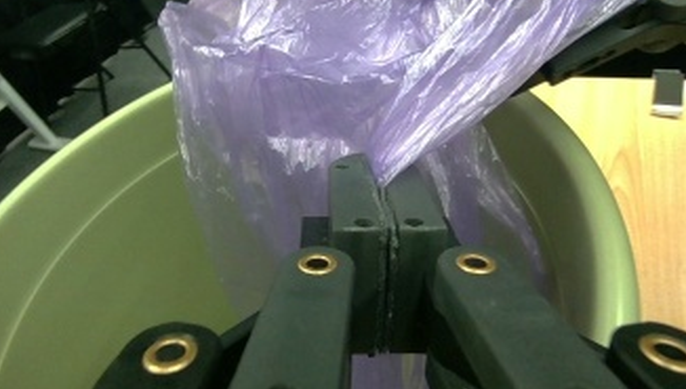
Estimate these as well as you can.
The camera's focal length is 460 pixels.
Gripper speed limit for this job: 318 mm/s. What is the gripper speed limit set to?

318 mm/s

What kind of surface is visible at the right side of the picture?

A light wooden surface is visible on the right.

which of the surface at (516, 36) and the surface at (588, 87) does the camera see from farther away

the surface at (588, 87)

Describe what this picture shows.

A black robot gripper pinches a thin, translucent purple plastic bag over a green bin, with a wooden surface to the right.

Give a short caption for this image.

Gripper holding purple bag over green bin

